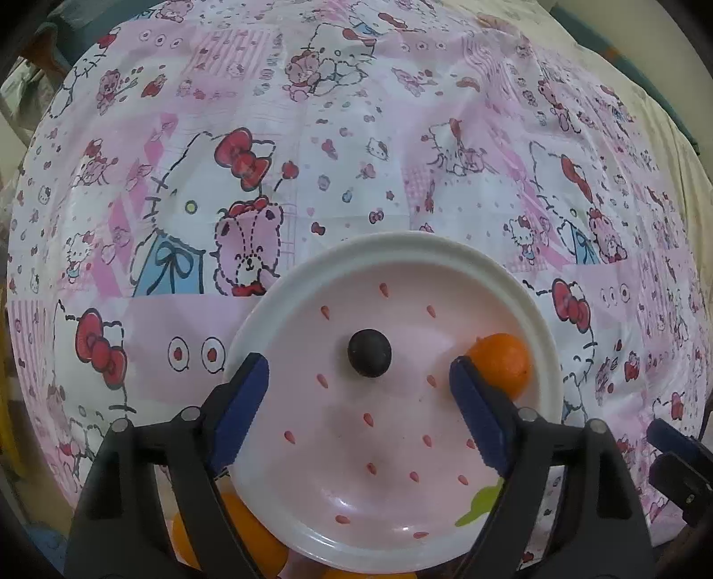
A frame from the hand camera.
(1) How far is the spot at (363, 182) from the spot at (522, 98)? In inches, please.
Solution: About 10.6in, straight-line.
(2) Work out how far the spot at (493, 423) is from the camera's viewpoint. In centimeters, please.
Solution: The depth is 6.9cm.
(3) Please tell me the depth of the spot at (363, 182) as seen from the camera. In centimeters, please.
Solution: Depth: 16.7cm.
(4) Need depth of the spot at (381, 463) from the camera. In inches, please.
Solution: It's roughly 5.2in from the lens.
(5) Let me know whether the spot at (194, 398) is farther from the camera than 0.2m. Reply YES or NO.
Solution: NO.
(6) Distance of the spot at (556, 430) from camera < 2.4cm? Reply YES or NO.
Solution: NO.
